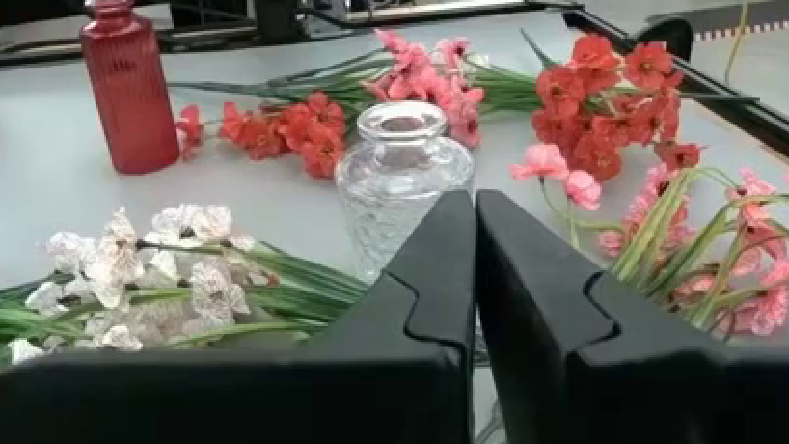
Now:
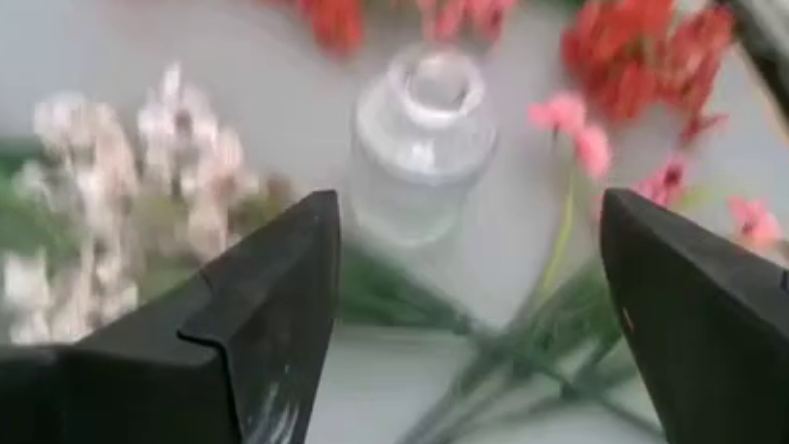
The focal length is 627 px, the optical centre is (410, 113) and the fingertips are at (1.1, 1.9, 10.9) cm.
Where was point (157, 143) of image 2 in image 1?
[163, 252]
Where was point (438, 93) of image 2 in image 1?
[403, 124]
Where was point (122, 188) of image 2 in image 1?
[128, 280]
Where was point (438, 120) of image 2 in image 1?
[408, 138]
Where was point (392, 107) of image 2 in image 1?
[365, 152]
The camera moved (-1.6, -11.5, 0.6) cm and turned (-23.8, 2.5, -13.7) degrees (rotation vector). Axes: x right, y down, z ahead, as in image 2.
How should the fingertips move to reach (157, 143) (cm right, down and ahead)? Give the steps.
Match in image 1: (163, 252)
Lens distortion: small
Without the rotation = (163, 252) rotated by (23.8, -2.5, 13.7) degrees = (132, -78)
Shift in y = -78 − 143 = -221 px
Pixels from centre = -78 − 113 = -191 px
Depth = (focal length × move down − pixels from centre × move ahead) / shift = (627 × (-11.5) − (-191) × 0.6) / (-221) = (-7210.5 − (-114.6)) / (-221) = -7095.9 / (-221) = 32.1 cm
Right of the camera ≈ -13.1 cm
Down from the camera ≈ 1.6 cm
From the fingertips = (right, down, depth) − fingertips = (-13.1, 1.6, 32.1) − (1.1, 1.9, 10.9) = (-14.2, -0.3, 21.2) cm
Between the fingers? no
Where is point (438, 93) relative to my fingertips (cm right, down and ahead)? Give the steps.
Match in image 1: (403, 124)
Lens distortion: small
Without the rotation = (403, 124) rotated by (23.8, -2.5, 13.7) degrees = (404, -154)
Shift in y = -154 − 93 = -247 px
Pixels from centre = -154 − 113 = -267 px
Depth = (focal length × move down − pixels from centre × move ahead) / shift = (627 × (-11.5) − (-267) × 0.6) / (-247) = (-7210.5 − (-160.2)) / (-247) = -7050.3 / (-247) = 28.5 cm
Right of the camera = (x − centre x) × depth / focal length = (438 − 410) × 28.5 / 627 = 1.3 cm
Down from the camera = (y − centre y) × depth / focal length = (93 − 113) × 28.5 / 627 = -0.9 cm
From the fingertips = (right, down, depth) − fingertips = (1.3, -0.9, 28.5) − (1.1, 1.9, 10.9) = (0.2, -2.8, 17.6) cm
Between the fingers? no
